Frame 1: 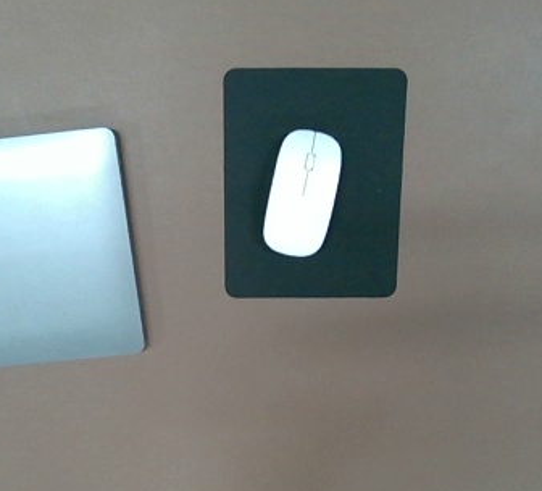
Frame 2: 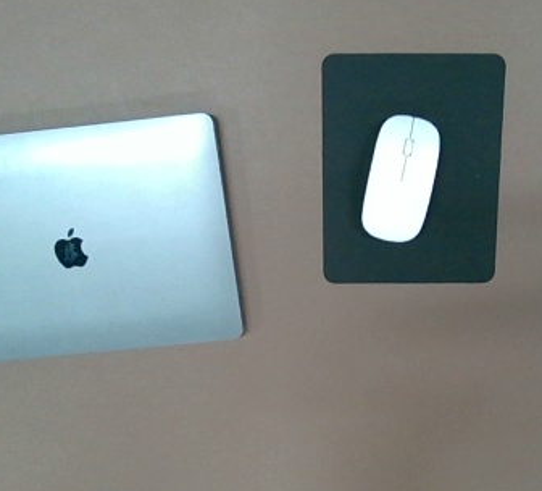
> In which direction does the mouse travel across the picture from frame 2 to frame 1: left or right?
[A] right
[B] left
B
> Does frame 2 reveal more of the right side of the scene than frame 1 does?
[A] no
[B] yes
A
